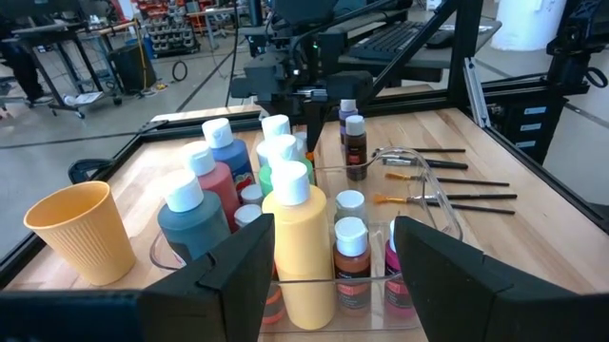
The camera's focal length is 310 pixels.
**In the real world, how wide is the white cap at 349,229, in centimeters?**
Roughly 2.4 centimeters.

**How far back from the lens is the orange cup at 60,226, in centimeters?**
Roughly 30.3 centimeters.

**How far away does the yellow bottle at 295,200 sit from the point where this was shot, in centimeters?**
Roughly 22.1 centimeters.

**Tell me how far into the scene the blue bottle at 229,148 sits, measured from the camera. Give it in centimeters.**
Roughly 31.7 centimeters.

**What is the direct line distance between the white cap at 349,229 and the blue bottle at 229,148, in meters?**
Roughly 0.149 meters.

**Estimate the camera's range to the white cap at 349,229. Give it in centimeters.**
Roughly 25.5 centimeters.

